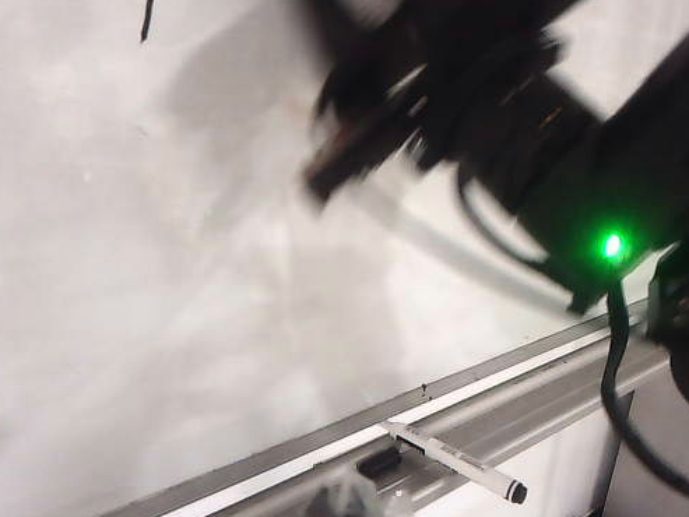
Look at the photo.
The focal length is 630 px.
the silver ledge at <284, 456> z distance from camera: 46.2 cm.
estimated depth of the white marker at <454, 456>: 47.3 cm.
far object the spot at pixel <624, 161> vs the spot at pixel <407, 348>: The spot at pixel <407, 348>.
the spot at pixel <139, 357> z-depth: 37.3 cm.
